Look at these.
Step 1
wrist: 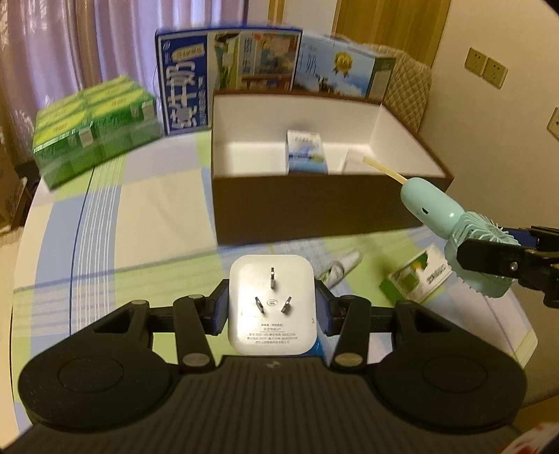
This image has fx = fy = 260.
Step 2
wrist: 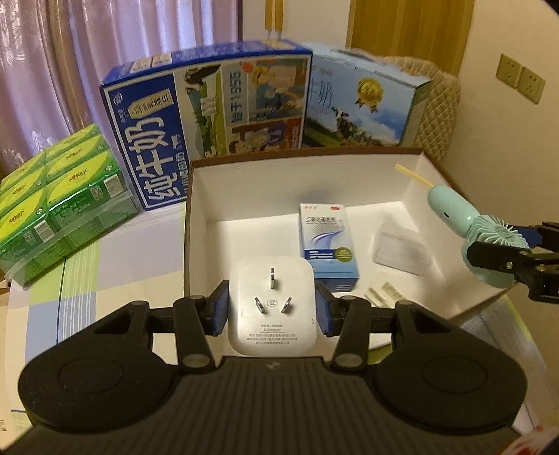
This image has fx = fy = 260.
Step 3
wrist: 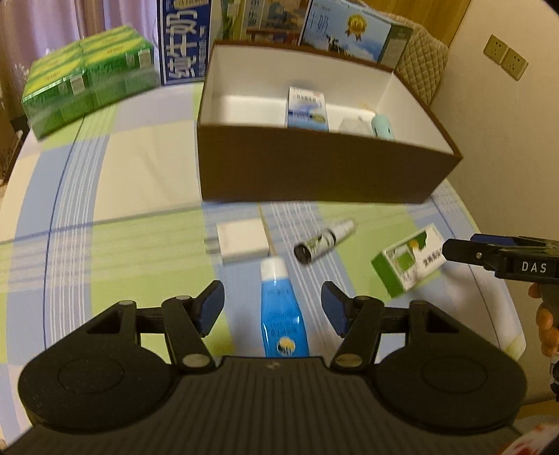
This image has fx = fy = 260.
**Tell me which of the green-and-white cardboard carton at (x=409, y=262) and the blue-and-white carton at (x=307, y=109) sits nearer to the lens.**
green-and-white cardboard carton

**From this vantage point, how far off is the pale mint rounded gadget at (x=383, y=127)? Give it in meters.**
0.364

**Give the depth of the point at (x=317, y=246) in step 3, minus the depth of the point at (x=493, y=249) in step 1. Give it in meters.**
0.182

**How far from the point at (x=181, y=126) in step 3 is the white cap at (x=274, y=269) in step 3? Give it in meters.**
0.280

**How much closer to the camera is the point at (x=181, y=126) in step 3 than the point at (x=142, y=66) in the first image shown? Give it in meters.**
0.705

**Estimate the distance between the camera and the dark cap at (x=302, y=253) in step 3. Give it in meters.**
0.285

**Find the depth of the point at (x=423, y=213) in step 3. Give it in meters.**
0.370

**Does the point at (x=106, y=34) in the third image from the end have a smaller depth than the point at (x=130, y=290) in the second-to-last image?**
No.

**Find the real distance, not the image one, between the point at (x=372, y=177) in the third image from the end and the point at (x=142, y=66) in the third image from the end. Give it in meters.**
1.384

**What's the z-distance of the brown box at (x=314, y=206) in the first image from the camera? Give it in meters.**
0.311

